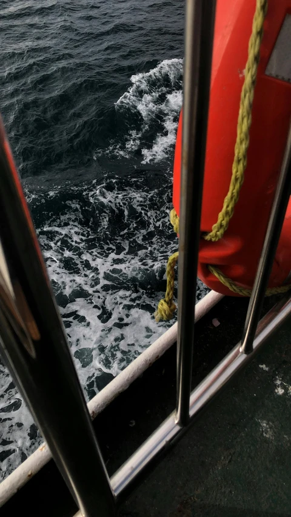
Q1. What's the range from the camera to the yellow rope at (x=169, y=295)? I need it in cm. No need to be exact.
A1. Approx. 92 cm.

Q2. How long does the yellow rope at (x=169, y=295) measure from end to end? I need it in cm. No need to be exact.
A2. Approx. 13 cm.

